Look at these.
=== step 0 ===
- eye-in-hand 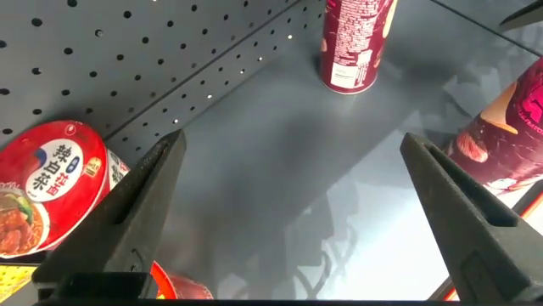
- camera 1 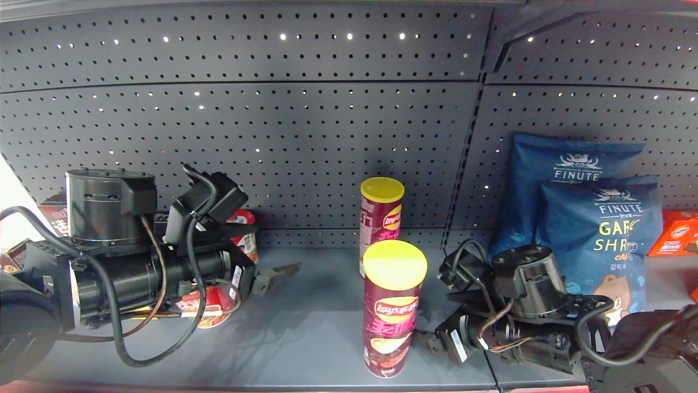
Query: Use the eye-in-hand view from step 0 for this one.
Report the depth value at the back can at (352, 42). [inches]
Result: approximately 9.9 inches
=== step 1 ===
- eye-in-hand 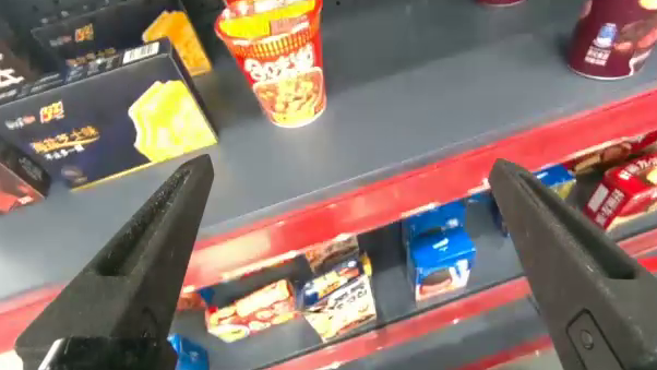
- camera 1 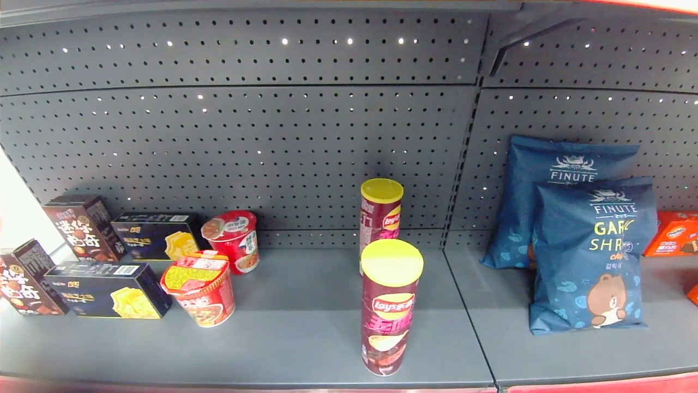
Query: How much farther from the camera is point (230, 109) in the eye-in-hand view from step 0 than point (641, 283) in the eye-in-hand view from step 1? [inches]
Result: 9.7 inches
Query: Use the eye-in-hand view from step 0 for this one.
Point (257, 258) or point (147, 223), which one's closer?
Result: point (147, 223)
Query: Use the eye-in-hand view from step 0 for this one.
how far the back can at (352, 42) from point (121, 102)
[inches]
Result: approximately 8.5 inches
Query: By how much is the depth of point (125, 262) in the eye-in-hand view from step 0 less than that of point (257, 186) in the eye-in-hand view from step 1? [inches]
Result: 9.8 inches
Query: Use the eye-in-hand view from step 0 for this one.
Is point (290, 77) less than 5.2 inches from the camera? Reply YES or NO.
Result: NO
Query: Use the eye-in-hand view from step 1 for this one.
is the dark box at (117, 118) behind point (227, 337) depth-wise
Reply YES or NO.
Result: NO
